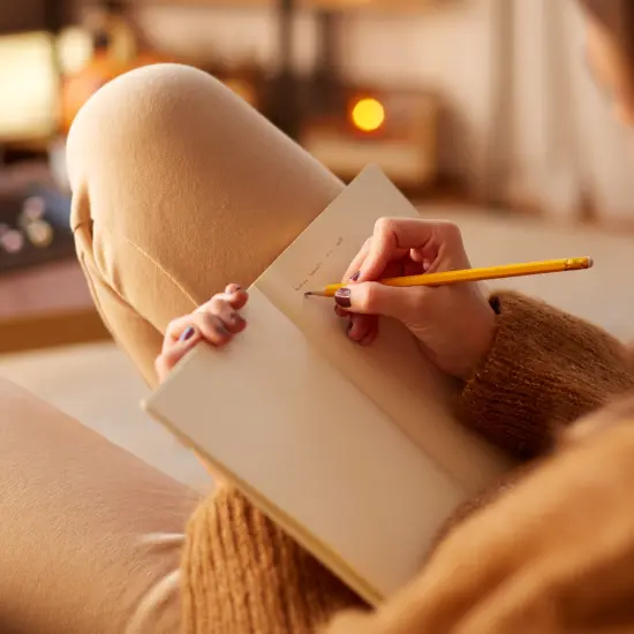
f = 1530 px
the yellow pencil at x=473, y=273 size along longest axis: 17.0 centimetres
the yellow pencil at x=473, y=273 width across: 0.7 centimetres
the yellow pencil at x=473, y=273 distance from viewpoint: 90.6 centimetres
